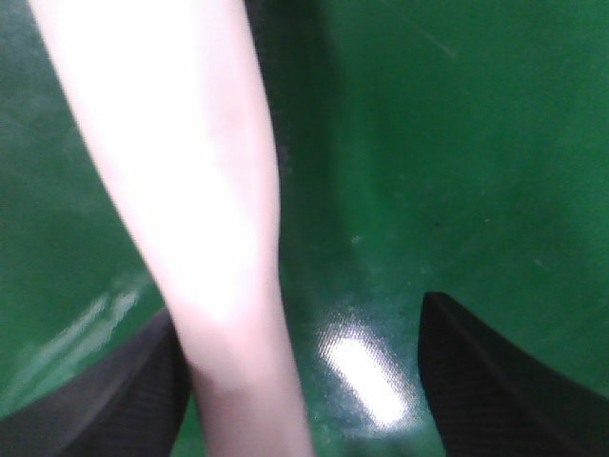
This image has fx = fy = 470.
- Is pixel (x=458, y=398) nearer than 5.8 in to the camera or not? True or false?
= true
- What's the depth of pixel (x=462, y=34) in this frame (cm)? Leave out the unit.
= 14.6
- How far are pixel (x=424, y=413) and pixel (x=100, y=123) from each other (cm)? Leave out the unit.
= 16.4
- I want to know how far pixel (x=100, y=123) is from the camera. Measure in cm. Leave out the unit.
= 9.1
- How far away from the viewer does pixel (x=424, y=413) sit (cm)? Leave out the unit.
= 18.9
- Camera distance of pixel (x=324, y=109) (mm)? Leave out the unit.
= 151
